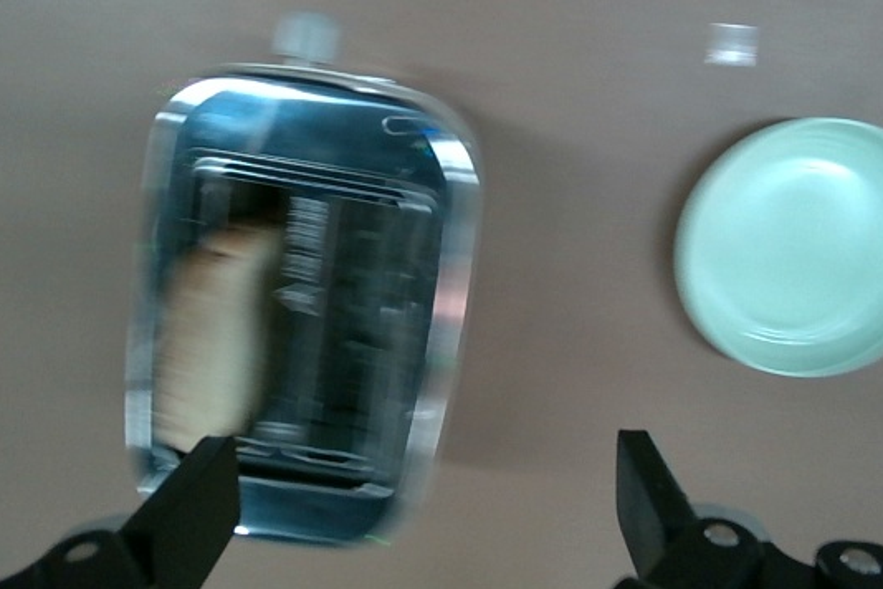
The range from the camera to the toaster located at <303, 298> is 0.32 m.
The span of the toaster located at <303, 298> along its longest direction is 0.34 m.
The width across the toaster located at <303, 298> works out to 0.16 m.
